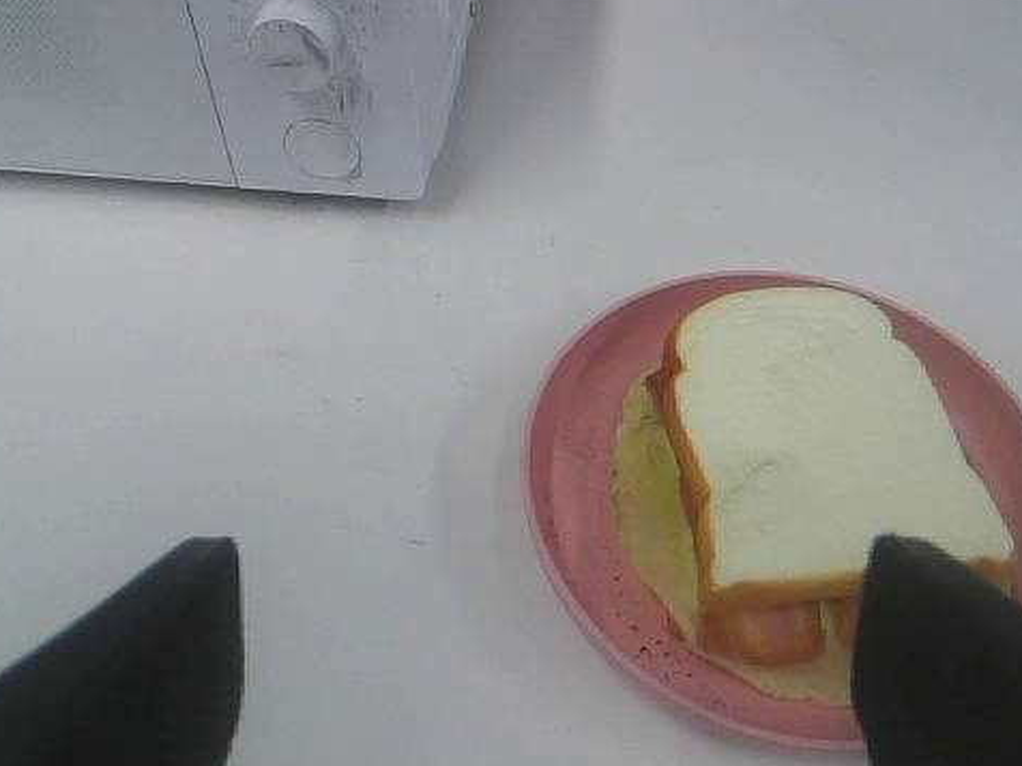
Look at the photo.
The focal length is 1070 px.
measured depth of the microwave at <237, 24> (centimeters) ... 45.6
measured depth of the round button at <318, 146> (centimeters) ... 50.4
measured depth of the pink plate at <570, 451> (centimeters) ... 44.0
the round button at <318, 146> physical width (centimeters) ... 3.5
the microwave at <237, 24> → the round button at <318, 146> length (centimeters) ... 6.8
